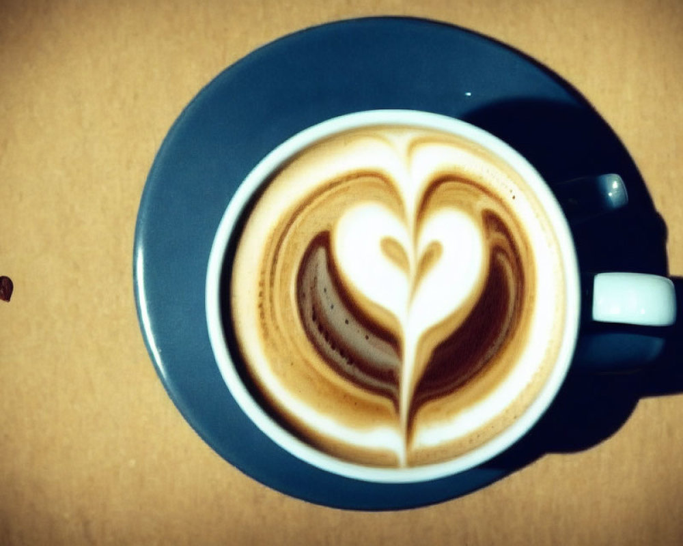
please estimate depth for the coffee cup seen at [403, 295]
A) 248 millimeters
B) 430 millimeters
A
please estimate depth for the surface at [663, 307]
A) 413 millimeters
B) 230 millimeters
B
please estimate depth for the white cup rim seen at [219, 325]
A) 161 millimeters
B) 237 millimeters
B
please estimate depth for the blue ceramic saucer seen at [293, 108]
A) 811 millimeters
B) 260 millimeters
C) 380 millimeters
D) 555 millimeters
B
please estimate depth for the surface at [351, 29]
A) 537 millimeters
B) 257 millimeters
B
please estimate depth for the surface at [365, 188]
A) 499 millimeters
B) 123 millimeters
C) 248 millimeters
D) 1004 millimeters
C
